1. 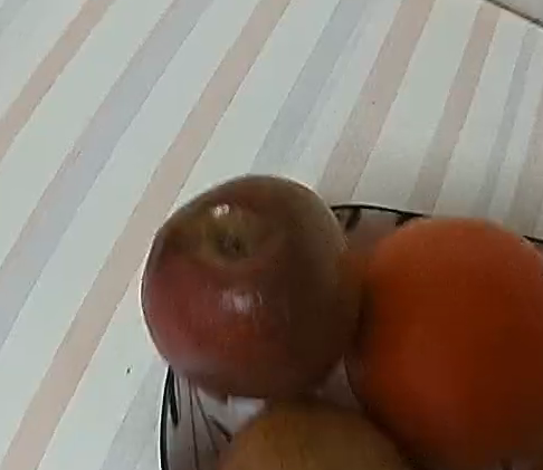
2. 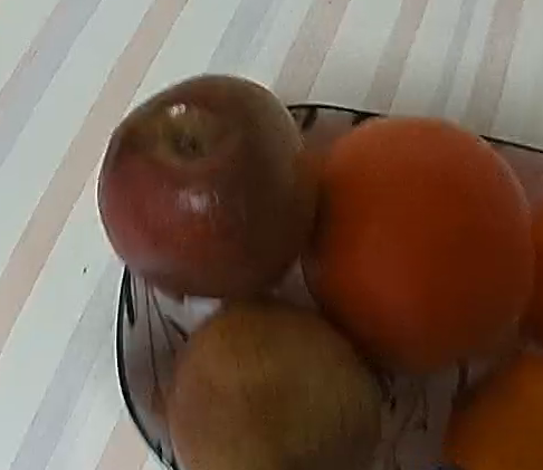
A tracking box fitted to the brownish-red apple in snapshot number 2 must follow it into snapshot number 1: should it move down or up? down
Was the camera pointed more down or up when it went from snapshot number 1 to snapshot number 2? down
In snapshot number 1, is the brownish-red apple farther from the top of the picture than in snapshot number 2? yes
